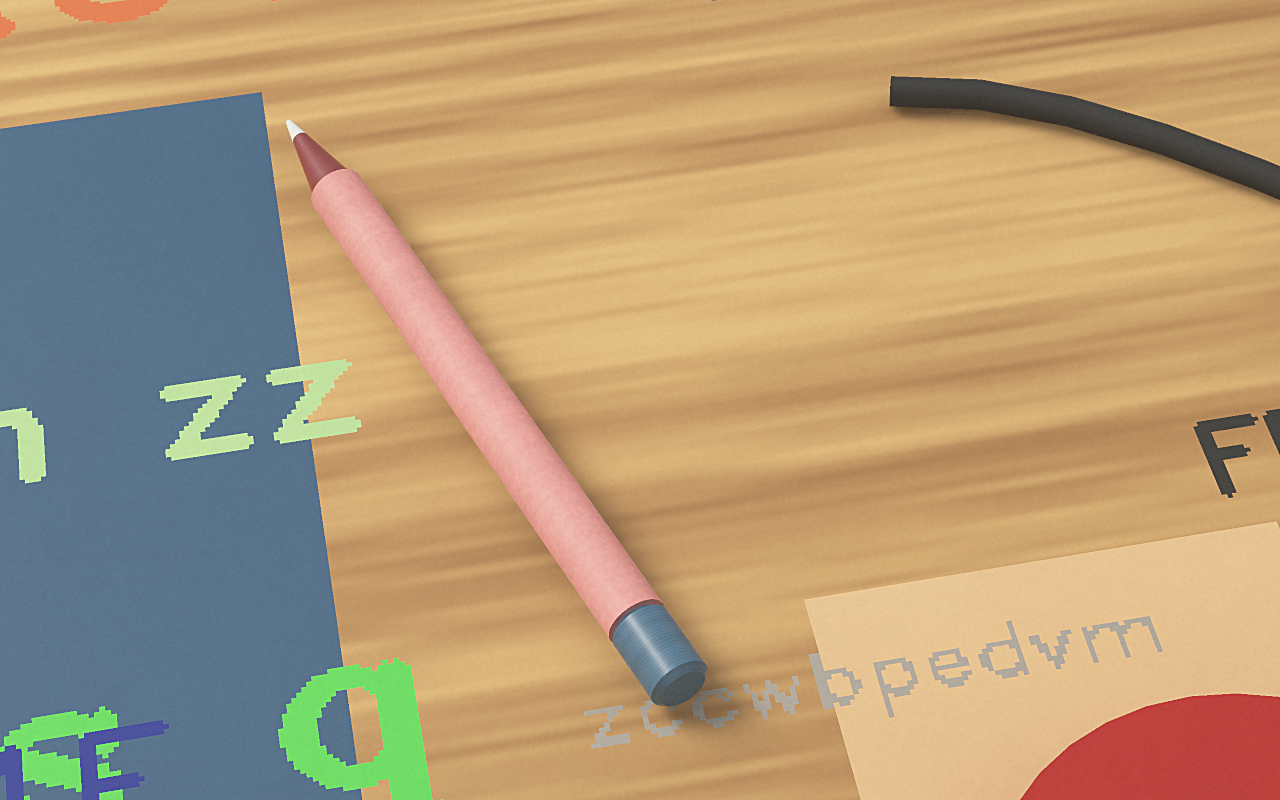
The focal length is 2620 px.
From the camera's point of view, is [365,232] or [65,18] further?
[65,18]

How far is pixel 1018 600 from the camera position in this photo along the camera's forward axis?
1.203 ft

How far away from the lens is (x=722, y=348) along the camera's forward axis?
1.304 feet

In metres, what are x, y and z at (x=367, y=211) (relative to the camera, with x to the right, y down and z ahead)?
(-0.042, -0.029, 0.405)

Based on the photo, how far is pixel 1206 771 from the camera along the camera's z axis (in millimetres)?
326

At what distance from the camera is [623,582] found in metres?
0.359

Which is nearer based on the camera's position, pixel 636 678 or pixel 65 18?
pixel 636 678

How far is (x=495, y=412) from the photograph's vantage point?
0.378 meters

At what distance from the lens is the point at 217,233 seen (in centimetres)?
41.4

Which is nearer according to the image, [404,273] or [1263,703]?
[1263,703]

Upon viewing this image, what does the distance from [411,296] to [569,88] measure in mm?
59

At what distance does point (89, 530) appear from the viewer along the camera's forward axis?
37.7 cm

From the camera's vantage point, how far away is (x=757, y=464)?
0.383 m

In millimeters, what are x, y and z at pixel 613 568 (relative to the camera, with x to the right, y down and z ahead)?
(-4, 23, 360)

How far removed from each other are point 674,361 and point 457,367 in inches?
1.34

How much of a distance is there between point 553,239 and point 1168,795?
0.458ft

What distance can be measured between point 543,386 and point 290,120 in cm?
6.7
